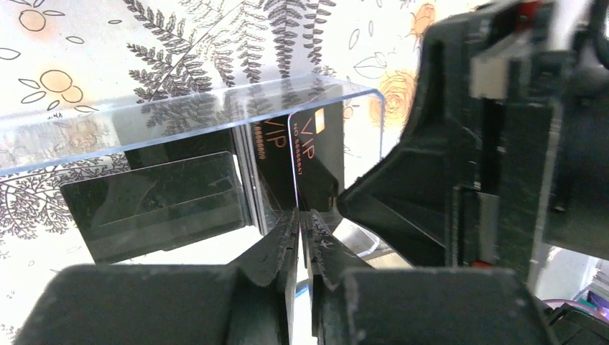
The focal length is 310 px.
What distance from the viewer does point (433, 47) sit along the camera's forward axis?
0.083 m

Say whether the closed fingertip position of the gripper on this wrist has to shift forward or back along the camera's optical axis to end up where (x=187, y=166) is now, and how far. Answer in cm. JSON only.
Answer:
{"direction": "forward", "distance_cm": 2.2}

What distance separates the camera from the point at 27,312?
6.75 inches

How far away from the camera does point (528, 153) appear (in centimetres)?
7.2

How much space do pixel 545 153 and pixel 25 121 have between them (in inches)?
7.64

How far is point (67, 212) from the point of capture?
0.159 meters

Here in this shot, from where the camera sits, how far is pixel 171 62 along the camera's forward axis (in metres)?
0.153

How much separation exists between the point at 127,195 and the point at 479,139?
0.166 m

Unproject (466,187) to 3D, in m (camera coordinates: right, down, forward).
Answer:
(0.050, 0.004, 0.095)

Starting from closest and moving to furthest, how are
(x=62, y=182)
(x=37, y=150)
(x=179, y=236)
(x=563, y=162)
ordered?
(x=563, y=162)
(x=37, y=150)
(x=62, y=182)
(x=179, y=236)

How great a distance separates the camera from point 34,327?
1.17 inches

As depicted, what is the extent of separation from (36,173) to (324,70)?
16.0cm

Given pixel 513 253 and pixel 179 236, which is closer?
pixel 513 253

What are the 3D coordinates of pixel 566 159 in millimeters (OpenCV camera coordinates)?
(67, -4, 79)

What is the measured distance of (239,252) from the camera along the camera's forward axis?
214 millimetres

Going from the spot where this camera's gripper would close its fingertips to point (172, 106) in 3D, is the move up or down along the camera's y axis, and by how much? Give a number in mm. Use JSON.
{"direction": "up", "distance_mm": 53}

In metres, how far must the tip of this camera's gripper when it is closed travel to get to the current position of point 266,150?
0.036

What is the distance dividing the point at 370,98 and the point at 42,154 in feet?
0.590

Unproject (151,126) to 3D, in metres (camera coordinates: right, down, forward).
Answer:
(-0.067, -0.021, 0.133)

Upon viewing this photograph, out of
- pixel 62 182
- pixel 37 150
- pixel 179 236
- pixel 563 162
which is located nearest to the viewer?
pixel 563 162

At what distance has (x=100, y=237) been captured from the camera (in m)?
0.167

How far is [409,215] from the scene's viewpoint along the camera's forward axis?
0.135m

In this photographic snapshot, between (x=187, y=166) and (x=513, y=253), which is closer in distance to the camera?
(x=513, y=253)

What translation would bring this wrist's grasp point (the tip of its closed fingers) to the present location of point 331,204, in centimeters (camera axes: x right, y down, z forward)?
(1.7, -0.2, 3.6)

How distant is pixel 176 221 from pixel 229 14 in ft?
0.383

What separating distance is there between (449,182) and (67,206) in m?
0.180
